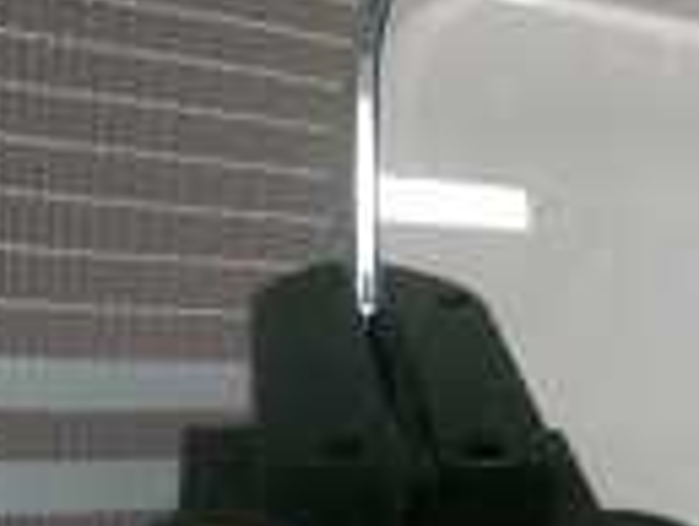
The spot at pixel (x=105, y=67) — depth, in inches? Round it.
11 in

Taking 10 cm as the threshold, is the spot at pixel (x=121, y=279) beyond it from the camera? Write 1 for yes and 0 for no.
1

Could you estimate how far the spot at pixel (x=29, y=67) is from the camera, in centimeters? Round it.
27 cm

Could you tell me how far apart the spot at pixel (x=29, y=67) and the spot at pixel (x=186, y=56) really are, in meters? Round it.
0.04 m

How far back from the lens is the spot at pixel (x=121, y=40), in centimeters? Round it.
28 cm

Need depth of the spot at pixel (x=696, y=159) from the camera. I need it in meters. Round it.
0.20 m

